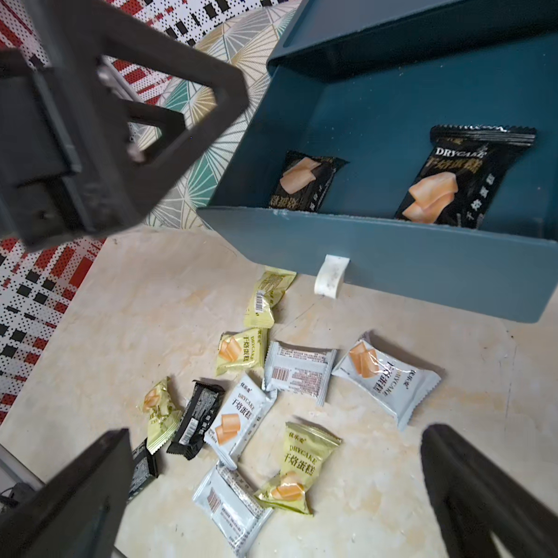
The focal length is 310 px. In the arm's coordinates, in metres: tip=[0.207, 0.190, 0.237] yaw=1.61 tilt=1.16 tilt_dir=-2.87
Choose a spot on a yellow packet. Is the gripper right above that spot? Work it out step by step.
Yellow packet: pixel (308, 444)
Spot straight below the gripper: (402, 499)
Error right in the picture ≈ -0.072 m
Error up in the picture ≈ 0.039 m
Picture right, in the arm's axes = (cos(yaw), sin(yaw)) = (cos(1.61), sin(1.61)) = (-0.039, 0.999)
Picture up, in the arm's axes = (-sin(yaw), cos(yaw)) = (-0.999, -0.039)
Move = error right × picture right + error up × picture up = -0.072 × (-0.039, 0.999) + 0.039 × (-0.999, -0.039) = (-0.036, -0.073) m
Target = tip + move = (0.207, 0.190) + (-0.036, -0.073) = (0.171, 0.117) m
Distance to move = √((-0.036)² + (-0.073)²) = 0.081 m
Lined up (within 0.02 m)? 0.081 ≥ 0.02, so no
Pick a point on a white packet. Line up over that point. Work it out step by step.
White packet: pixel (395, 382)
Spot straight below the gripper: (402, 499)
Error right in the picture ≈ 0.015 m, after correcting for the viewing angle (in raw pixels, the point is left of the landing spot)
Error up in the picture ≈ 0.081 m
Picture right, in the arm's axes = (cos(yaw), sin(yaw)) = (cos(1.61), sin(1.61)) = (-0.039, 0.999)
Picture up, in the arm's axes = (-sin(yaw), cos(yaw)) = (-0.999, -0.039)
Move = error right × picture right + error up × picture up = 0.015 × (-0.039, 0.999) + 0.081 × (-0.999, -0.039) = (-0.082, 0.012) m
Target = tip + move = (0.207, 0.190) + (-0.082, 0.012) = (0.125, 0.202) m
Distance to move = √((-0.082)² + 0.012²) = 0.083 m
Lined up before moving (within 0.02 m)? 0.083 ≥ 0.02, so no
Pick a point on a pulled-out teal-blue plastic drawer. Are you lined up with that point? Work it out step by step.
Pulled-out teal-blue plastic drawer: pixel (355, 119)
Spot straight below the gripper: (402, 499)
Error right in the picture ≈ 0.044 m, after correcting for the viewing angle (in raw pixels, the point is left of the landing spot)
Error up in the picture ≈ 0.228 m
Picture right, in the arm's axes = (cos(yaw), sin(yaw)) = (cos(1.61), sin(1.61)) = (-0.039, 0.999)
Picture up, in the arm's axes = (-sin(yaw), cos(yaw)) = (-0.999, -0.039)
Move = error right × picture right + error up × picture up = 0.044 × (-0.039, 0.999) + 0.228 × (-0.999, -0.039) = (-0.229, 0.035) m
Target = tip + move = (0.207, 0.190) + (-0.229, 0.035) = (-0.022, 0.225) m
Distance to move = √((-0.229)² + 0.035²) = 0.232 m
Lined up (within 0.02 m)? 0.232 ≥ 0.02, so no
